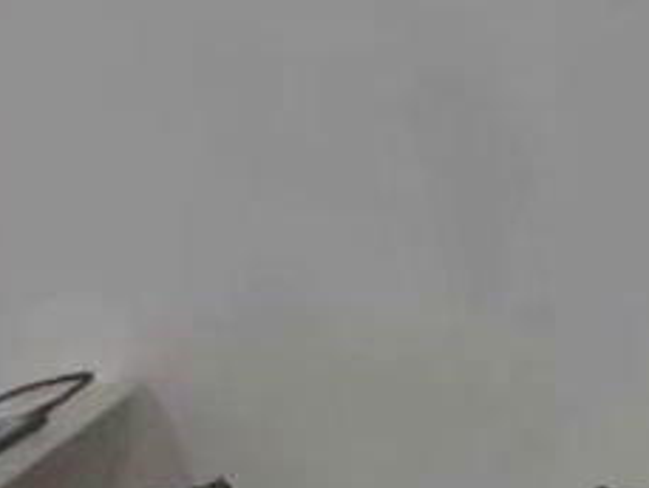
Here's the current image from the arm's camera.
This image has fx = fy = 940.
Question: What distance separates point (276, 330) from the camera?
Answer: 71.3 centimeters

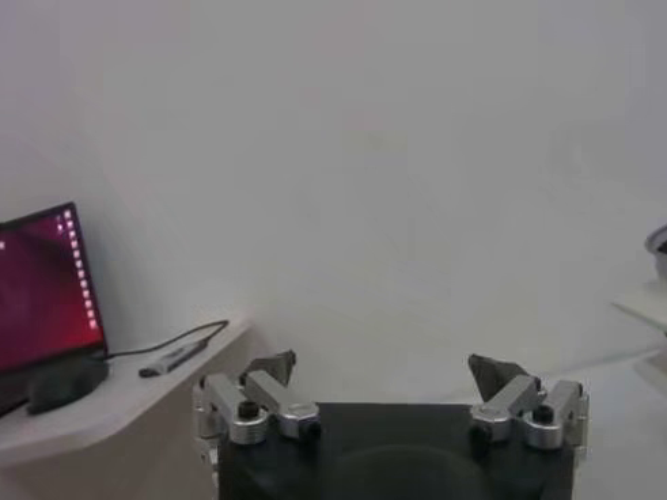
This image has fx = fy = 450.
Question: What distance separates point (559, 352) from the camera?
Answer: 64.4 centimeters

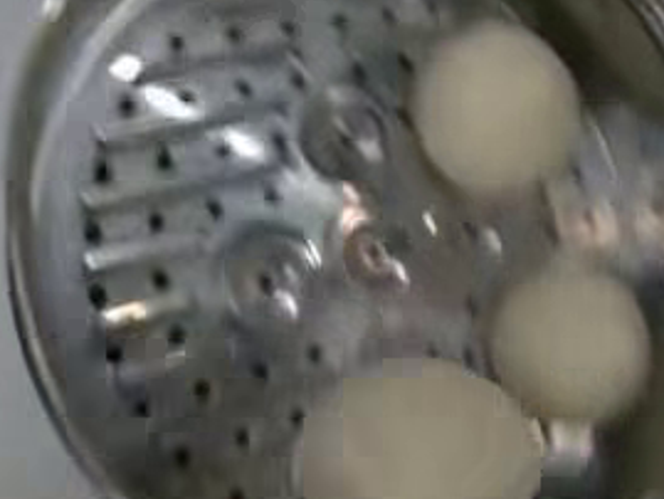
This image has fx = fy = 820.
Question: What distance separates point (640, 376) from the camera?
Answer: 34.8 centimeters

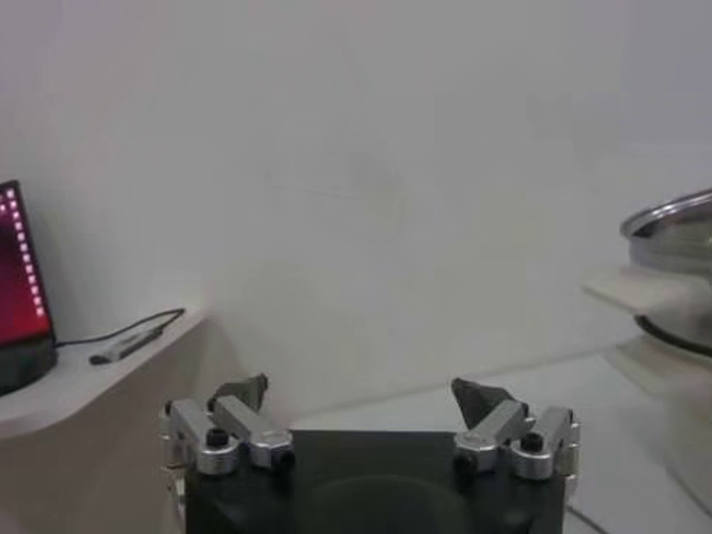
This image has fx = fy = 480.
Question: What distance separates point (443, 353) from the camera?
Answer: 70.6 centimeters

